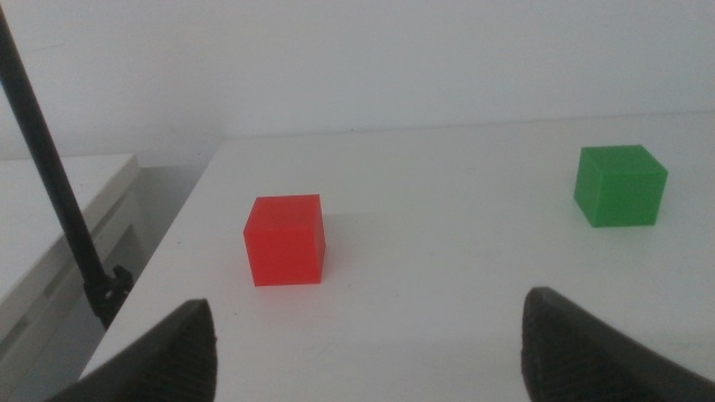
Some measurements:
Quick check: fingertips to the red cube @ (284, 235), along the approach axis, how far, in cm?
=> 23.0
The green cube @ (621, 174) closer than 21 centimetres to the fingertips?
=> No.
Would you need to slide right to line up with the red cube @ (284, 235)?
=> No.
